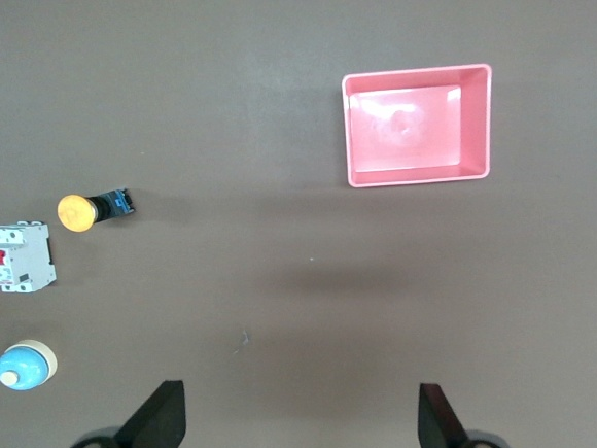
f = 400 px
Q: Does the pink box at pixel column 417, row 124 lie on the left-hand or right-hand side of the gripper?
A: It's right for the pink box at pixel column 417, row 124.
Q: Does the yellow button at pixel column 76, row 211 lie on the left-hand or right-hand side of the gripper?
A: It's left for the yellow button at pixel column 76, row 211.
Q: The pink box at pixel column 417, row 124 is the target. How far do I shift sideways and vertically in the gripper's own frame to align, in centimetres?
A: Shift 11.3 centimetres right and 16.9 centimetres up.
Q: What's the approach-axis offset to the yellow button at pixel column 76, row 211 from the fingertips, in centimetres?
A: Something like 25.6 centimetres.
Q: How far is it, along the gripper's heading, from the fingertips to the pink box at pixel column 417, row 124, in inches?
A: 12.5 inches in the pointing direction.
